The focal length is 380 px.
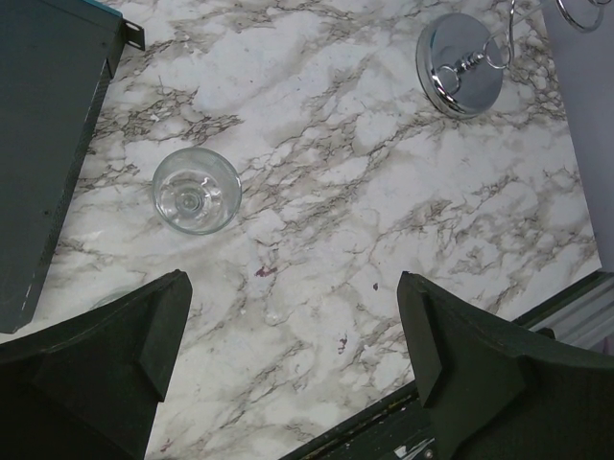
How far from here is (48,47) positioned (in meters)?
0.310

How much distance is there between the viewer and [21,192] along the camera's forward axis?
0.987 feet

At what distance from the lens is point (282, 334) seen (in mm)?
431

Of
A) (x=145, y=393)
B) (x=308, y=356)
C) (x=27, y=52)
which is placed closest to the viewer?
(x=145, y=393)

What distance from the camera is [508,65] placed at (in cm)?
58.0

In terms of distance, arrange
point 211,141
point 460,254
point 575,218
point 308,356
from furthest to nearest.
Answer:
point 575,218
point 460,254
point 308,356
point 211,141

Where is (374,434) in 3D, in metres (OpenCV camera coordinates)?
(0.082, 0.255, 0.477)

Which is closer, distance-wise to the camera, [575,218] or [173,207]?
[173,207]

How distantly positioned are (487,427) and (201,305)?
35.6 centimetres

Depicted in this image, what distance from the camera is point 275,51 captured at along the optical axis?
0.435 metres

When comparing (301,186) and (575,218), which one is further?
(575,218)

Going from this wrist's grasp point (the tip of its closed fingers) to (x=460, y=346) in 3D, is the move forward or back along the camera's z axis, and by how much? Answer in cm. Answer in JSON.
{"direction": "back", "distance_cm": 5.9}

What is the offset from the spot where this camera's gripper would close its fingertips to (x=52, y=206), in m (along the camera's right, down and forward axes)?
(-0.207, -0.042, 0.159)

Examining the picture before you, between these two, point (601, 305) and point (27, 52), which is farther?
point (601, 305)

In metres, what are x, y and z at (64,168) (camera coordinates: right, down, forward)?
(-0.206, -0.056, 0.313)

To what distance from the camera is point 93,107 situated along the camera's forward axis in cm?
33.2

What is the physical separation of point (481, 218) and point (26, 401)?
0.579m

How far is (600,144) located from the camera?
625mm

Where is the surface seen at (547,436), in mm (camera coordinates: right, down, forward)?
(39, 33, 61)

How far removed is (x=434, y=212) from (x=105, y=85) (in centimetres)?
41.6

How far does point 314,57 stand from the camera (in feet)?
1.490

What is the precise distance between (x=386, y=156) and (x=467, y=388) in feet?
1.419

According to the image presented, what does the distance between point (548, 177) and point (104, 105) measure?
0.646m

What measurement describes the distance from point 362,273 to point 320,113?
0.204 m

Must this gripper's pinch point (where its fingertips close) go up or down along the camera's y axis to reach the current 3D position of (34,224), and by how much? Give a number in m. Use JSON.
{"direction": "up", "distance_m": 0.027}

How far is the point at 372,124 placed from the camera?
19.06 inches

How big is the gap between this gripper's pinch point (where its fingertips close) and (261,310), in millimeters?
285
